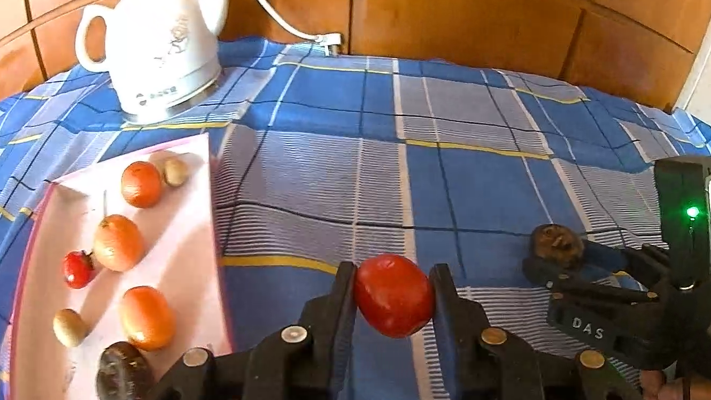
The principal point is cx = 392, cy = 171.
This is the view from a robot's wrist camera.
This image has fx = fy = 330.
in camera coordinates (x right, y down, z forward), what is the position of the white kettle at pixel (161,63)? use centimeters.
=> -25.0, -13.3, 27.3
